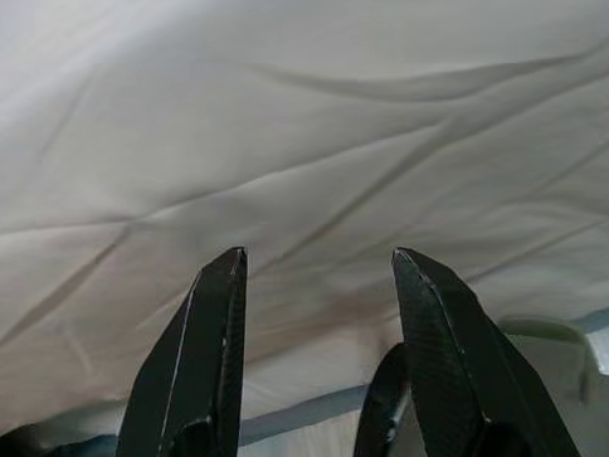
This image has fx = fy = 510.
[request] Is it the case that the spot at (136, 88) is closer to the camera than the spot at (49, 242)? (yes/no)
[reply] yes
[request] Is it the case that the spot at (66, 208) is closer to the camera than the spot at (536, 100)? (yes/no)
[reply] no
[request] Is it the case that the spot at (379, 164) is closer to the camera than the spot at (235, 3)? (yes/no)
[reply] no
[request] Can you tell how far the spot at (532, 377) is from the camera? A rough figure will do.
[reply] 8 centimetres
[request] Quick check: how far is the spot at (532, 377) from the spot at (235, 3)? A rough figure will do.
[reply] 10 centimetres
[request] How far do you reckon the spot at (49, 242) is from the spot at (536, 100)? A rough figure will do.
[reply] 16 centimetres
